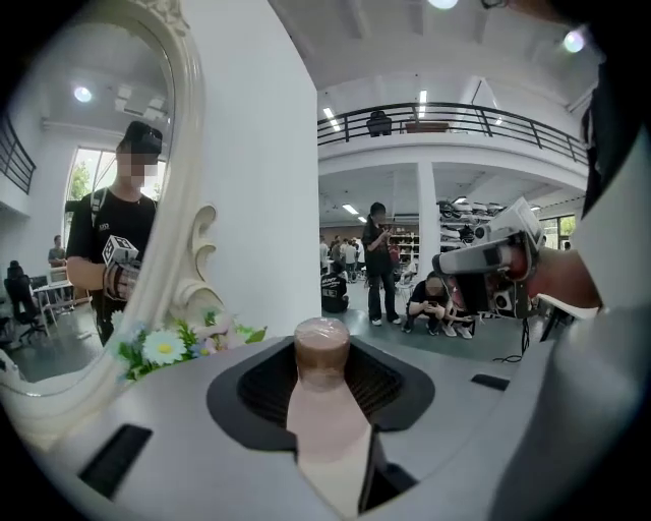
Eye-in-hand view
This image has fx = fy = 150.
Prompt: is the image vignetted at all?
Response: yes, dark corners

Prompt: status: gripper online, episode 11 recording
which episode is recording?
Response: Episode 11 is recording.

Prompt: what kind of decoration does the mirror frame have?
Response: carved scrollwork

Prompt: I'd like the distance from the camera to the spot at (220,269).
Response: approx. 0.27 m

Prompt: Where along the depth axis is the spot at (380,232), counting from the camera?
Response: approx. 1.91 m

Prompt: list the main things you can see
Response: mirror, flowers, people, balcony railing, gripper, white wall

